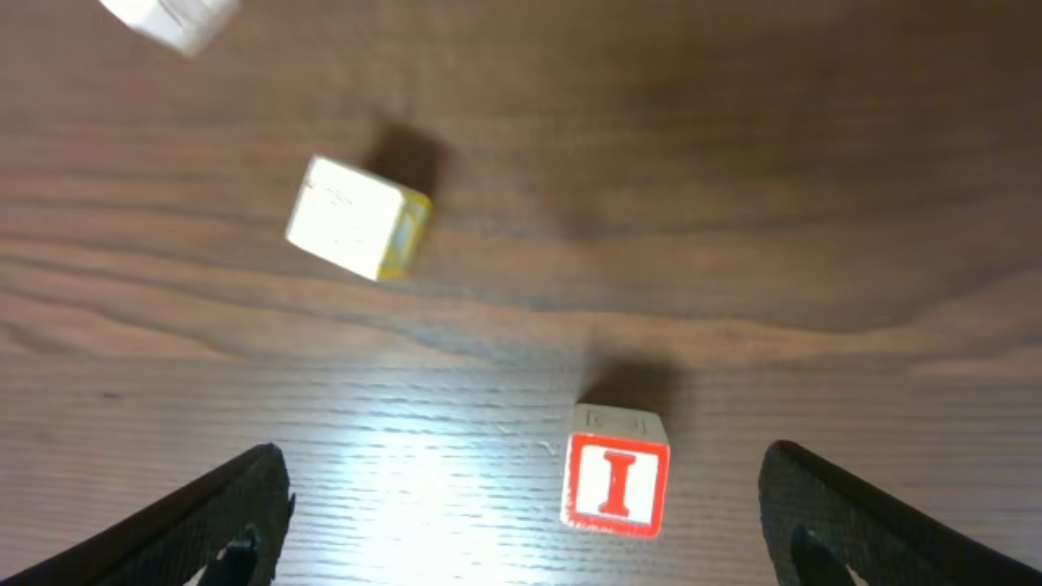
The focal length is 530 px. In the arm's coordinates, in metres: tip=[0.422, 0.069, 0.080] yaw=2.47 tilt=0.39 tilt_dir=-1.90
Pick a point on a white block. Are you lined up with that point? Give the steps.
White block: pixel (360, 218)
Going straight down, the gripper lands at: (553, 372)
Error right in the image ≈ -0.057 m
Error up in the image ≈ 0.053 m
Image right, in the arm's axes = (cos(yaw), sin(yaw)) = (cos(2.47), sin(2.47)) = (-0.783, 0.622)
Image up, in the arm's axes = (-sin(yaw), cos(yaw)) = (-0.622, -0.783)
Move = error right × image right + error up × image up = -0.057 × (-0.783, 0.622) + 0.053 × (-0.622, -0.783) = (0.012, -0.077) m
New position = tip + move = (0.422, 0.069) + (0.012, -0.077) = (0.434, -0.008) m
Length of the move = √(0.012² + (-0.077)²) = 0.078 m
Lined up (within 0.02 m)? 0.078 ≥ 0.02, so no
